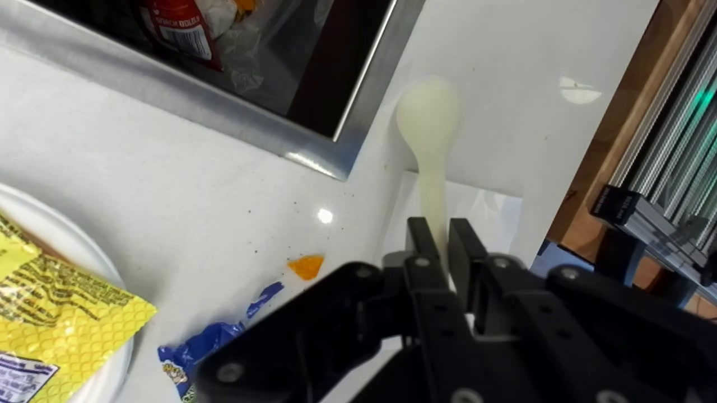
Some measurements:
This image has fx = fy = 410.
the camera and the white napkin @ (487, 215) less than 20 cm apart? Return a boolean.
false

Can you tell me which is farther away, the orange chip @ (306, 267) or the yellow packet @ (73, 313)?
the orange chip

Which one is more in the foreground, point (611, 73) or point (84, 99)?
point (84, 99)

what's the real distance the yellow packet @ (73, 313) to the white napkin @ (487, 215)
24.6 cm

I wonder if the white plate @ (107, 263) is further away from the camera than point (395, 80). Return a boolean.
false

Work out how far the orange chip @ (306, 267) is from the white plate @ (107, 263).
10.0 cm

How far does point (266, 130) lie from the point of view of this shot?
19.9 cm

How far away does point (511, 41) sit from the point where this was shot?
26.4 cm

